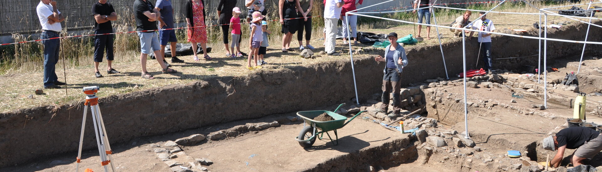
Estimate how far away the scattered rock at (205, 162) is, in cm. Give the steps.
Endpoints: (195, 160), (213, 162)
Real size ≈ 26.4 cm
Size in the image = √((213 - 195)² + (162 - 160)²) = 18 px
Focal length ≈ 460 px
Distance = focal length × real size / size in the image = 460 × 26.4 / 18 = 674.7 cm
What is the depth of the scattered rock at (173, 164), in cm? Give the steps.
Endpoints: (164, 162), (182, 164)
Real size ≈ 25.3 cm
Size in the image = √((182 - 164)² + (164 - 162)²) = 18 px
Distance = focal length × real size / size in the image = 460 × 25.3 / 18 = 646.6 cm
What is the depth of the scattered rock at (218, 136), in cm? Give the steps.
Endpoints: (207, 138), (225, 133)
Real size ≈ 31.7 cm
Size in the image = √((225 - 207)² + (138 - 133)²) = 19 px
Distance = focal length × real size / size in the image = 460 × 31.7 / 19 = 767.5 cm
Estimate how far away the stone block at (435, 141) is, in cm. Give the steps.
Endpoints: (426, 139), (446, 144)
Real size ≈ 34.9 cm
Size in the image = √((446 - 426)² + (144 - 139)²) = 21 px
Distance = focal length × real size / size in the image = 460 × 34.9 / 21 = 764.5 cm
